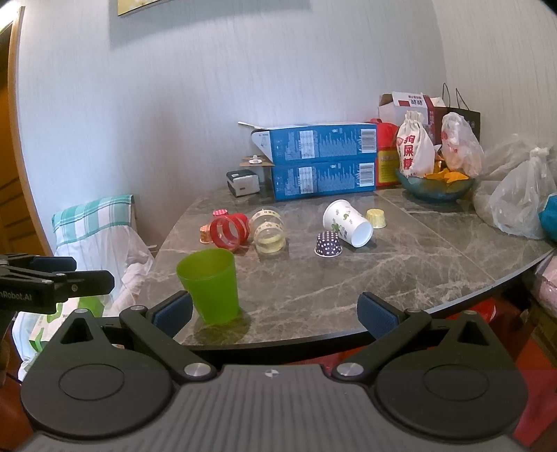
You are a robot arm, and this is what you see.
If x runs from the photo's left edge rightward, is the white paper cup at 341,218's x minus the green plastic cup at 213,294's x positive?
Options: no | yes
yes
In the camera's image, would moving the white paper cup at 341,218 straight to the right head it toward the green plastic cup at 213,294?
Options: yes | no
no
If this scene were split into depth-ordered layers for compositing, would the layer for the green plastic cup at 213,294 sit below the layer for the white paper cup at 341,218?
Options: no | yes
no
